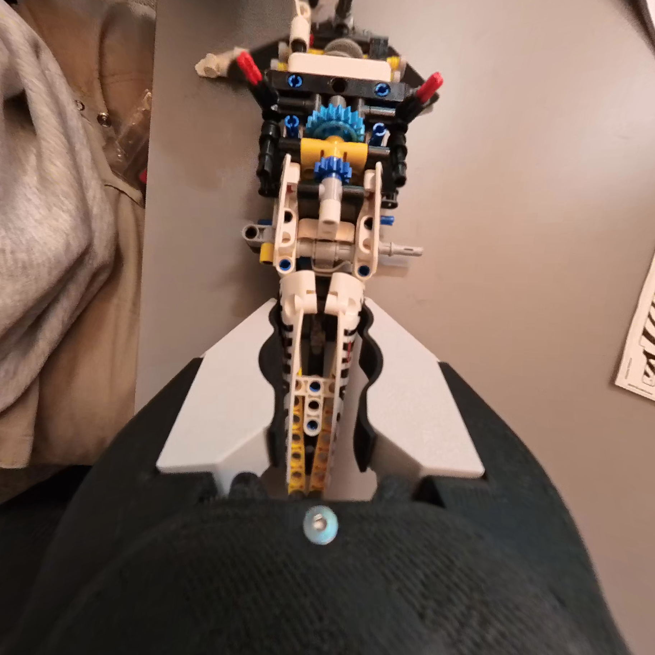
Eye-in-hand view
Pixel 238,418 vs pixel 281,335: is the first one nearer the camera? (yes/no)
Yes

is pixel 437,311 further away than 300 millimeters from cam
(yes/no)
No

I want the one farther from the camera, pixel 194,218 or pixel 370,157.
pixel 194,218

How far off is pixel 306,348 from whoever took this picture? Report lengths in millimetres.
129

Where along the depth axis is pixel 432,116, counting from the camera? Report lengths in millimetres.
170

